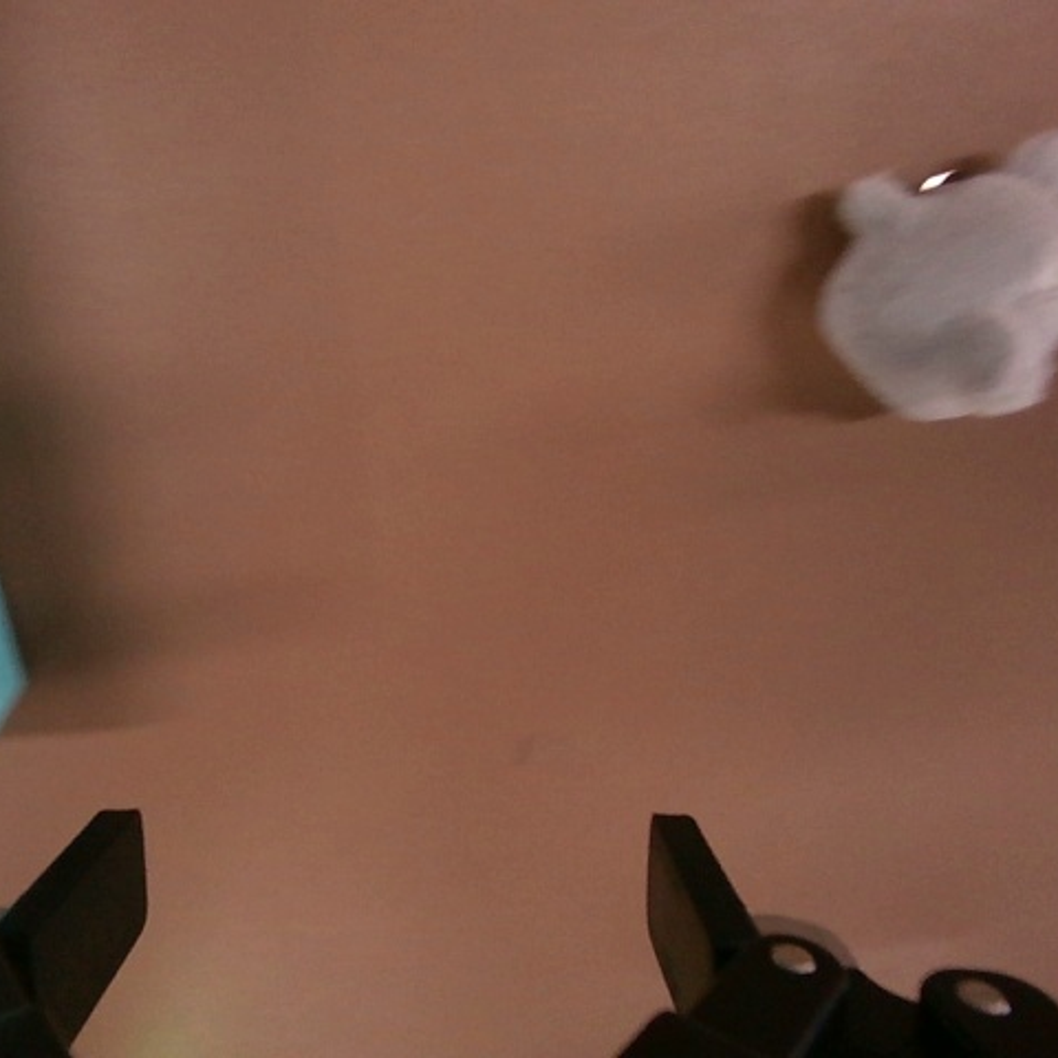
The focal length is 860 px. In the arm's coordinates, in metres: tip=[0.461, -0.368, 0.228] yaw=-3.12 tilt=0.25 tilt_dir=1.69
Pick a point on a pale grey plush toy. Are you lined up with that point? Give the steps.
Pale grey plush toy: pixel (959, 287)
Spot straight below the gripper: (412, 506)
Error right in the image: about 0.195 m
Error up in the image: about 0.095 m
Image right, in the arm's axes = (cos(yaw), sin(yaw)) = (cos(-3.12), sin(-3.12)) = (-1.000, -0.022)
Image up, in the arm's axes = (-sin(yaw), cos(yaw)) = (0.022, -1.000)
Move = error right * image right + error up * image up = 0.195 * (-1.000, -0.022) + 0.095 * (0.022, -1.000) = (-0.193, -0.099) m
New position = tip + move = (0.461, -0.368) + (-0.193, -0.099) = (0.268, -0.467) m
Distance to move = sqrt((-0.193)^2 + (-0.099)^2) = 0.217 m
Lined up (within 0.02 m)? 0.217 >= 0.02, so no
